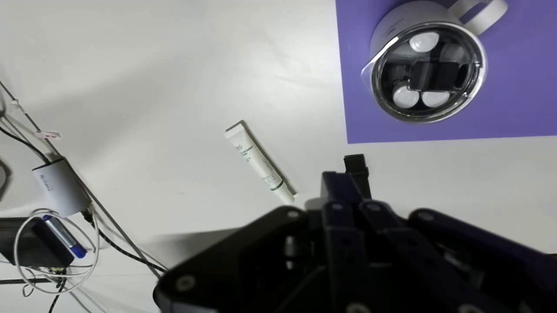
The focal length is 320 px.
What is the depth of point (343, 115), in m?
0.400
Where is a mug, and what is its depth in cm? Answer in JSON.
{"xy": [409, 14], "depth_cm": 26.9}
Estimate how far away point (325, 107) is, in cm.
39.8
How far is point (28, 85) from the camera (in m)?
0.486
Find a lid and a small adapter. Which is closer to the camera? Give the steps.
Lid: at (428, 104), depth ≈ 27.7 cm
Small adapter: at (60, 186), depth ≈ 56.7 cm
Compare the depths: 27.7 < 56.7
Answer: lid
